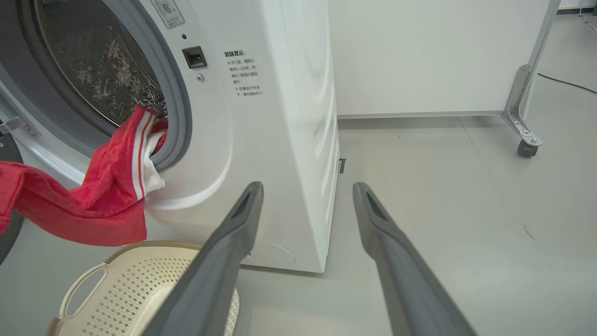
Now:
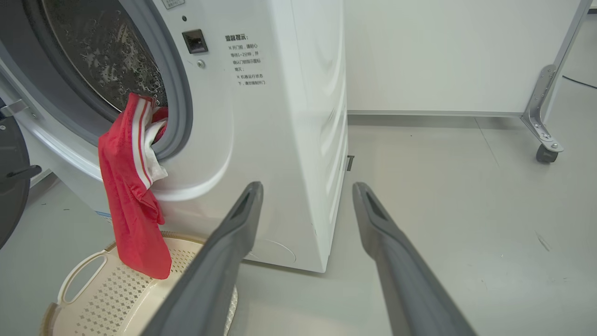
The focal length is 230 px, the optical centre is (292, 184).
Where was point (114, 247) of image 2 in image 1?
[114, 259]
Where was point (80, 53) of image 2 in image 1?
[74, 69]
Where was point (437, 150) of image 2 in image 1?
[424, 149]
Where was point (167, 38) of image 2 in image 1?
[167, 54]
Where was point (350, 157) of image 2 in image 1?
[342, 160]
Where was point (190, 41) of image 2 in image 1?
[190, 57]
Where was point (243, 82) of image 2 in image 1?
[241, 93]
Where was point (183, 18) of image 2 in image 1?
[183, 36]
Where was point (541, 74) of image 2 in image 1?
[517, 74]
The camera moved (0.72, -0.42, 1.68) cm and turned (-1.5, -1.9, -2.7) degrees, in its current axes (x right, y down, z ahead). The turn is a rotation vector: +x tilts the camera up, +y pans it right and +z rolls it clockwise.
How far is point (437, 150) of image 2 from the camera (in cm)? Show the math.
Match in image 1: (424, 149)
Lens distortion: small
Without the rotation = (424, 149) rotated by (1.5, 1.9, 2.7) degrees = (437, 149)
Shift in y = 149 - 150 = -1 px, too small to triangulate
Estimated depth ≈ 79.5 cm
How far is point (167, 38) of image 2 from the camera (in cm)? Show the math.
Match in image 1: (167, 54)
Lens distortion: small
Without the rotation = (167, 54) rotated by (1.5, 1.9, 2.7) degrees = (181, 43)
Shift in x = 181 - 167 = 14 px
Pixels from centre = 181 - 292 = -111 px
Depth = (focal length * move right - pixels from centre * move ahead) / shift = (230 * 0.72 - (-111) * 1.68) / 14 = (165.6 - (-186.48)) / 14 = 352.08 / 14 = 25.1 cm
